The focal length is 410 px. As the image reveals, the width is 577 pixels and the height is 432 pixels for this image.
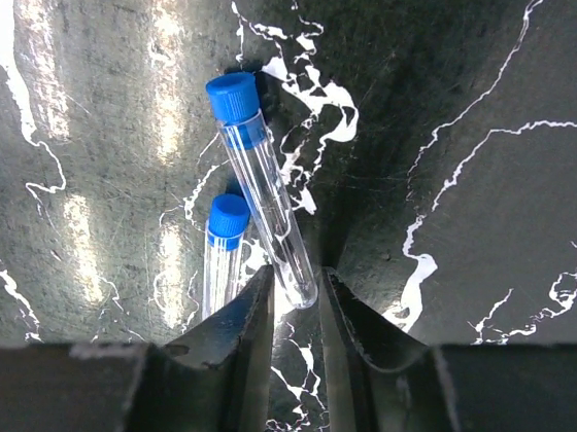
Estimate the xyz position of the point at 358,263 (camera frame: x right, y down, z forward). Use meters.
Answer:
(0.025, 0.017, 0.144)

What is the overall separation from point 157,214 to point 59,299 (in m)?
0.088

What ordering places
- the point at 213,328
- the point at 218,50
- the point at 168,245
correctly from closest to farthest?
the point at 213,328 → the point at 218,50 → the point at 168,245

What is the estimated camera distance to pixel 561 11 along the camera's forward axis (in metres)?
0.087

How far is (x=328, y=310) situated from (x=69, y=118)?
0.102m

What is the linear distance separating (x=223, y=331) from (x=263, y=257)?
0.217 ft

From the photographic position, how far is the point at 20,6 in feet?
0.366

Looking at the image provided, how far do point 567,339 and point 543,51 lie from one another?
0.111 meters

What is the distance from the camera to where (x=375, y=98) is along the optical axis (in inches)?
4.22

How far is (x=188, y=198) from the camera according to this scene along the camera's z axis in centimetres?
14.1

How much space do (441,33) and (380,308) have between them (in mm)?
100

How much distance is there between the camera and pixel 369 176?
0.399ft

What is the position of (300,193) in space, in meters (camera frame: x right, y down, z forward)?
(0.004, -0.007, 0.130)

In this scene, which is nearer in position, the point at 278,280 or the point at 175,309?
the point at 278,280

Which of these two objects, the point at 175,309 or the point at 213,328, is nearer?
the point at 213,328

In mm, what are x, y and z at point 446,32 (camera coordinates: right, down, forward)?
(38, -44, 94)

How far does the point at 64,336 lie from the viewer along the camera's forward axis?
215 mm

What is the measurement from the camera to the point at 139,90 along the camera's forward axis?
0.119 meters

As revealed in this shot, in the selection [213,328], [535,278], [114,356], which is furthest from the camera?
[535,278]

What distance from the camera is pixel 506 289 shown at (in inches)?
5.42

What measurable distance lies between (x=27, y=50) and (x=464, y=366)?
0.457 ft

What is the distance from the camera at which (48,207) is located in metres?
0.157

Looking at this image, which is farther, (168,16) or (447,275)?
(447,275)
